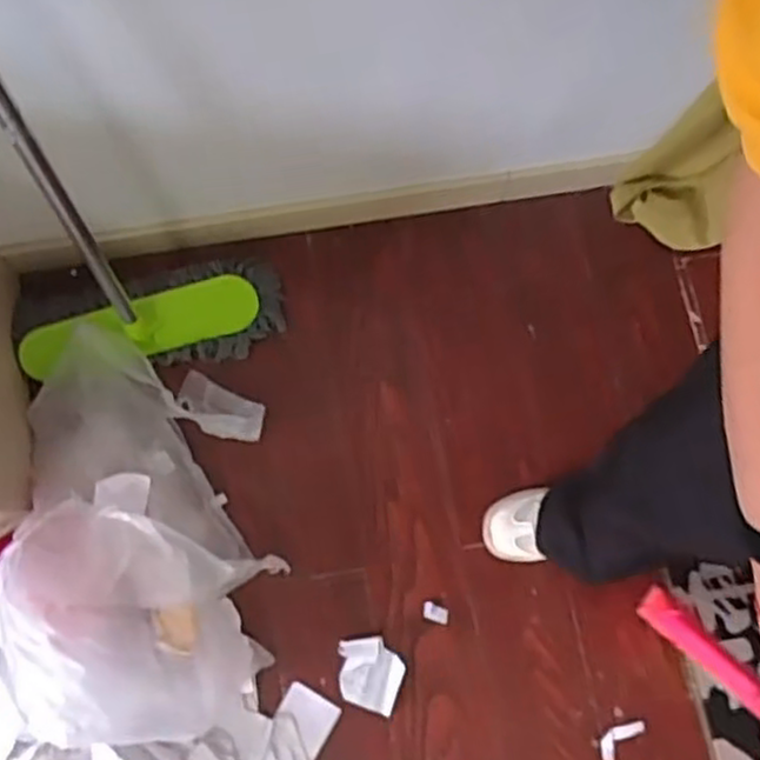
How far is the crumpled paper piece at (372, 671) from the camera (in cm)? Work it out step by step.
Opposite edges: (375, 635), (375, 715)
Actual size: about 11.7 cm
Size in the image = 715 - 635 = 80 px
Focal length: about 830 px
Distance from the camera = focal length * actual size / size in the image = 830 * 11.7 / 80 = 121.4 cm
